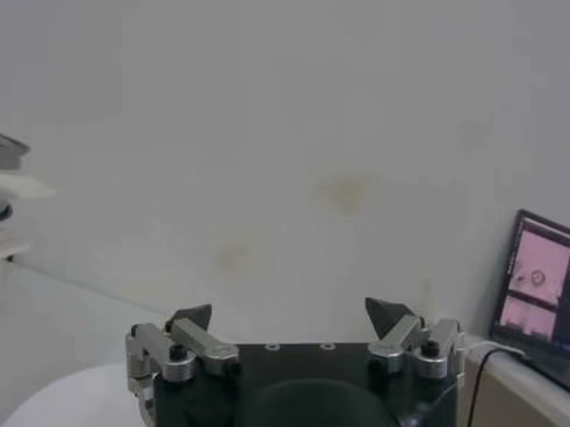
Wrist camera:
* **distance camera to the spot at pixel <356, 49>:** 68.2 centimeters.
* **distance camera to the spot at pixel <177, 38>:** 64.9 centimeters.
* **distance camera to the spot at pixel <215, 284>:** 69.1 centimeters.
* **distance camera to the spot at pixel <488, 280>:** 75.4 centimeters.
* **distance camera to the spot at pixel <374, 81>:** 69.1 centimeters.
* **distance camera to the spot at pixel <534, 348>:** 71.2 centimeters.
